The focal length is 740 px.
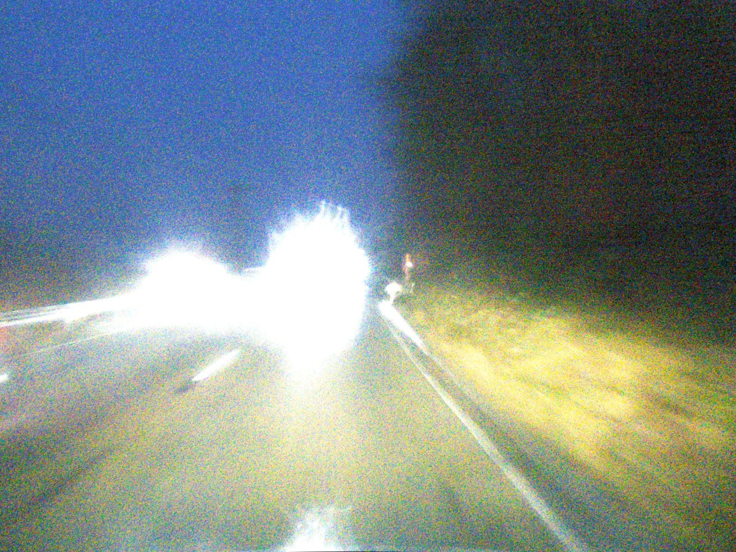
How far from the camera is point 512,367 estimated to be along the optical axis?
10.4 meters

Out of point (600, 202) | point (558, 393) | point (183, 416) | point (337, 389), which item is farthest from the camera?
point (600, 202)

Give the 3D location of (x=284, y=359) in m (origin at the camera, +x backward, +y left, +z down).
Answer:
(-13.10, 1.47, 1.42)

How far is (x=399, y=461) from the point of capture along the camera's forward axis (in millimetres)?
6191

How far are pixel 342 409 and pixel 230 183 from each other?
2646cm

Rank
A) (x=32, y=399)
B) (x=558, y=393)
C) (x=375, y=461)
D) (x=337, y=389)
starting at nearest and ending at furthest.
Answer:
(x=375, y=461)
(x=32, y=399)
(x=558, y=393)
(x=337, y=389)

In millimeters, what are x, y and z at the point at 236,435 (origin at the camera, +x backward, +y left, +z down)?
(-7071, 1259, 1452)

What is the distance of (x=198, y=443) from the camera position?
6772mm

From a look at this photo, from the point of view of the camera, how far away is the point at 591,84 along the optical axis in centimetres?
1436

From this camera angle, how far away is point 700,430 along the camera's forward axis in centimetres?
587

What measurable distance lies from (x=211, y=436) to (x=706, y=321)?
17.5 feet

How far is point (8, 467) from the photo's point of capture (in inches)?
228

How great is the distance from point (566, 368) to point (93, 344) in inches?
406

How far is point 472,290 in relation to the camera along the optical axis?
2056 cm

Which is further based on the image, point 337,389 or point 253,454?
point 337,389

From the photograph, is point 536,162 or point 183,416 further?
point 536,162

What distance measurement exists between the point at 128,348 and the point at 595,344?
354 inches

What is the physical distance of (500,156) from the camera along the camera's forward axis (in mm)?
20594

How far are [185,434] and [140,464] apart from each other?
1017 millimetres

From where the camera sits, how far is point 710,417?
5.99 meters

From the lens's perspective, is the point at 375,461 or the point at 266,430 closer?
the point at 375,461

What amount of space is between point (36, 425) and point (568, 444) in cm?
497

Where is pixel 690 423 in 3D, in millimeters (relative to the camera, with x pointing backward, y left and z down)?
(-5969, -2558, 1114)
